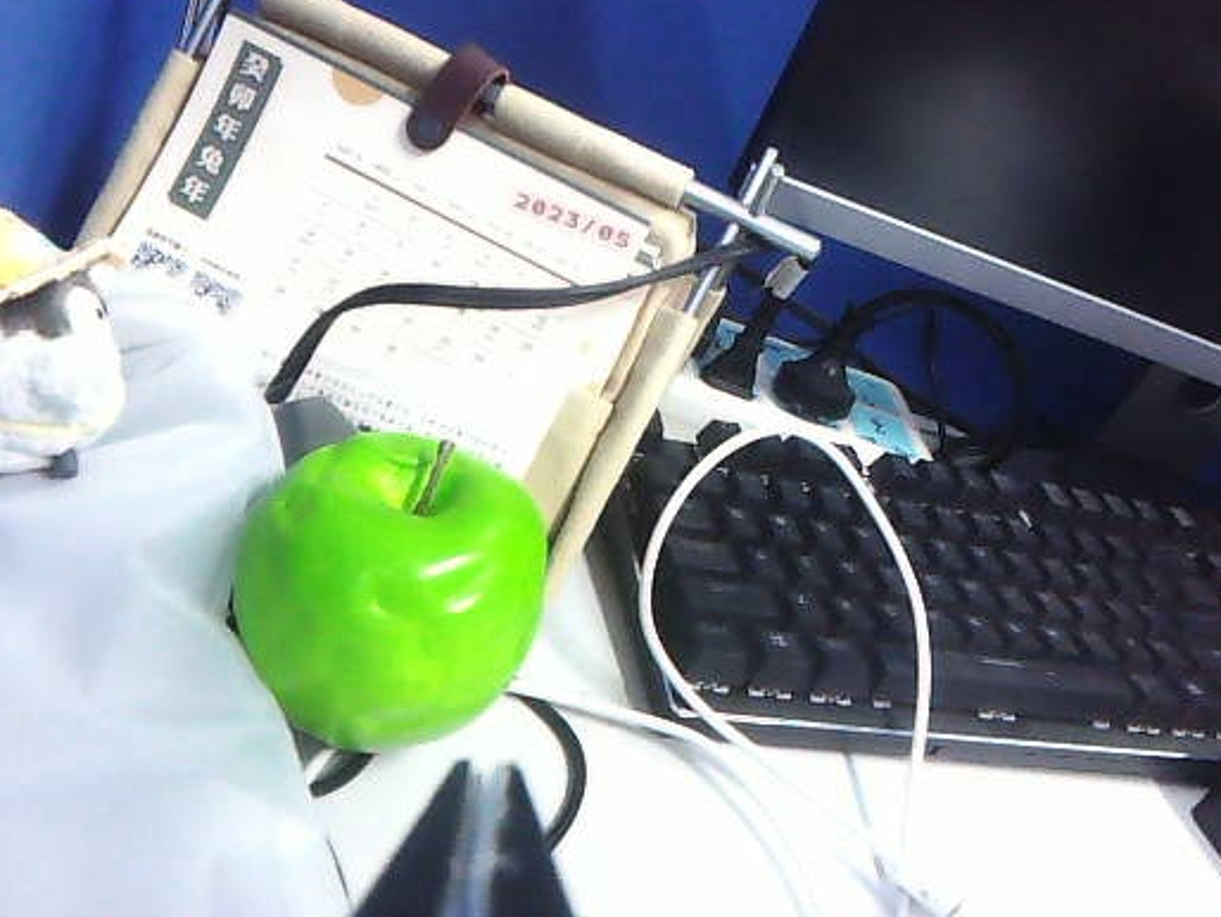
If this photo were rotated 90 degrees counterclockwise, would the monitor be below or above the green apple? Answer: above
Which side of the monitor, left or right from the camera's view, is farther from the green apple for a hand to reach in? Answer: right
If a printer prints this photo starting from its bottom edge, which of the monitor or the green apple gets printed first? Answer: the green apple
